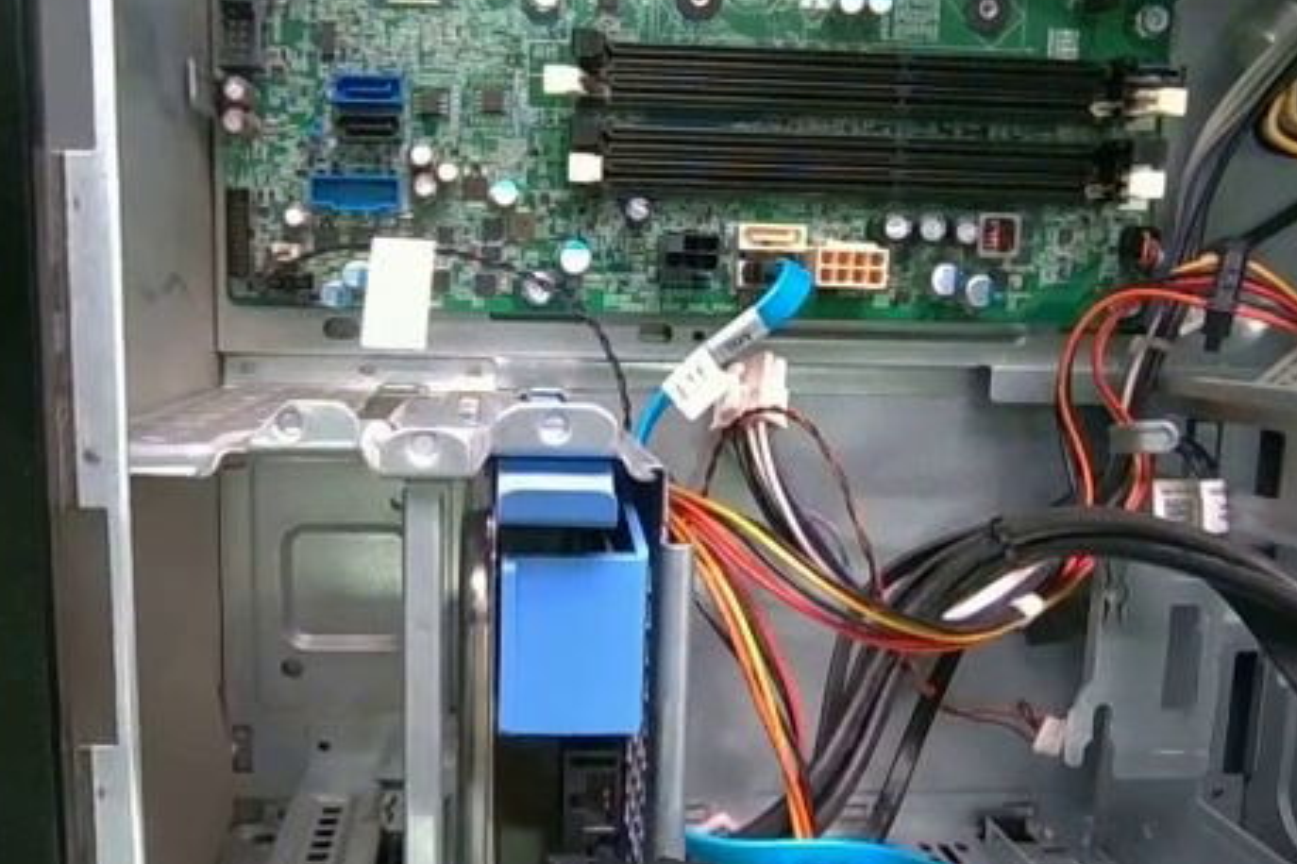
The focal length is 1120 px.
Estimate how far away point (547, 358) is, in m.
0.302
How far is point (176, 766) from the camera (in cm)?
24.7
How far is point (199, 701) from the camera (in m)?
0.278
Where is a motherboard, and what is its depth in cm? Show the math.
Pixel: (641, 41)
Opposite edges: (216, 49), (1165, 49)
Span in pixels = 1165 - 216 = 949 px
Real span ≈ 24.3 cm
Distance = focal length · real span / span in pixels = 1120 · 24.3 / 949 = 28.7 cm
